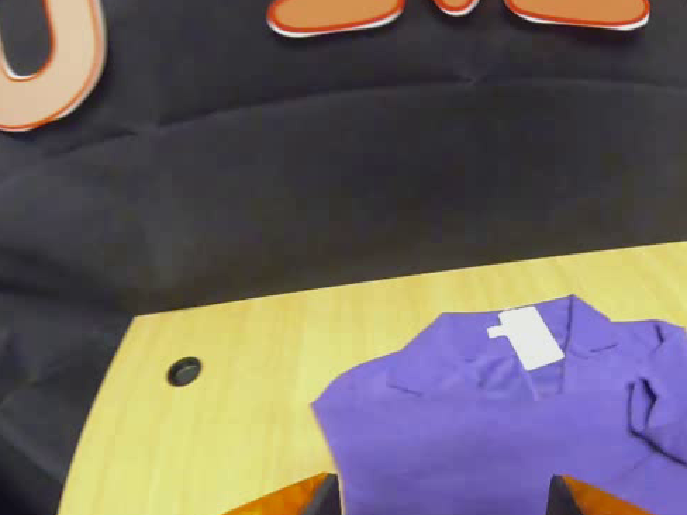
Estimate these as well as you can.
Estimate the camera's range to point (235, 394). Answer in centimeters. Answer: It's roughly 53.4 centimeters from the lens.
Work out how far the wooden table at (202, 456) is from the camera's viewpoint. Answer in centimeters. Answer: It's 45.7 centimeters away.
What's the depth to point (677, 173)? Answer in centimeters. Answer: Estimated at 49.5 centimeters.
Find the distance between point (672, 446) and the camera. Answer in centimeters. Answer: I'd say 30.4 centimeters.
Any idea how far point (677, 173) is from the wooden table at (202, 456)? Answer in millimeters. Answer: That's roughly 748 millimeters.
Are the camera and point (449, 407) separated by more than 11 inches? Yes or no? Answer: Yes.
